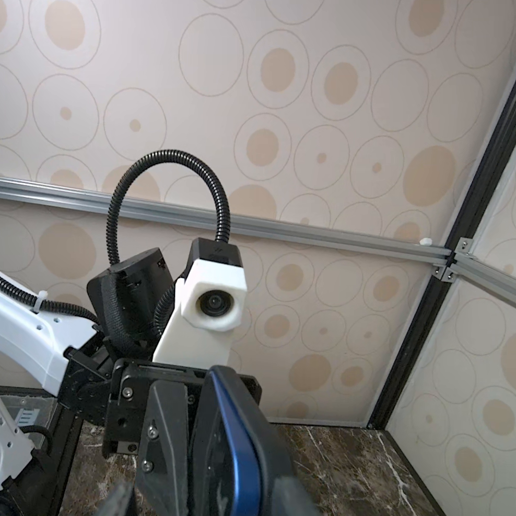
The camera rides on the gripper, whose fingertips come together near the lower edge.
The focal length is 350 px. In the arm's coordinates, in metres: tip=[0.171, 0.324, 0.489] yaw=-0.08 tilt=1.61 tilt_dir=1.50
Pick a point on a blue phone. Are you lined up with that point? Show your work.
Blue phone: at (241, 476)
Spot straight below the gripper: below the image
Error right in the image ≈ 0.011 m
Error up in the image ≈ 0.005 m
Image right, in the arm's axes = (cos(yaw), sin(yaw)) = (cos(-0.08), sin(-0.08)) = (0.997, -0.080)
Image up, in the arm's axes = (-sin(yaw), cos(yaw)) = (0.080, 0.997)
Move = error right × image right + error up × image up = 0.011 × (0.997, -0.080) + 0.005 × (0.080, 0.997) = (0.011, 0.004) m
Target = tip + move = (0.171, 0.324) + (0.011, 0.004) = (0.182, 0.328) m
Length of the move = √(0.011² + 0.004²) = 0.012 m
Lined up (within 0.02 m)? 0.012 < 0.02, so yes
